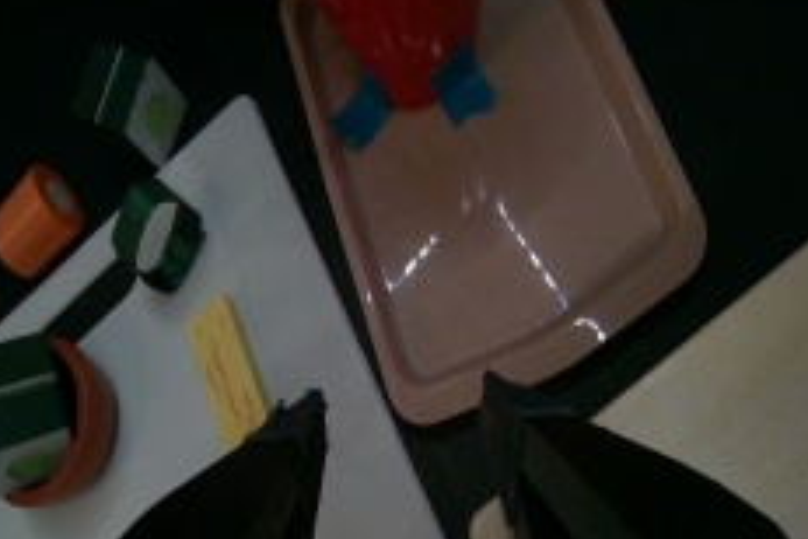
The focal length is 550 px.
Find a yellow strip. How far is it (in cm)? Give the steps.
Position in the image: (229, 369)
Edge pixels: (204, 379), (254, 362)
Size in the image = sqrt((254 - 204)^2 + (379 - 362)^2) = 53 px
Physical size ≈ 2.8 cm
Depth = focal length * physical size / size in the image = 550 * 2.8 / 53 = 29.1 cm
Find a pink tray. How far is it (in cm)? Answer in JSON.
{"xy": [592, 229], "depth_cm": 24.9}
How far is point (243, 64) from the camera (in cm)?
33.4
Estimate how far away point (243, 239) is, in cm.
30.6
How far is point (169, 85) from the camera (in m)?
0.325
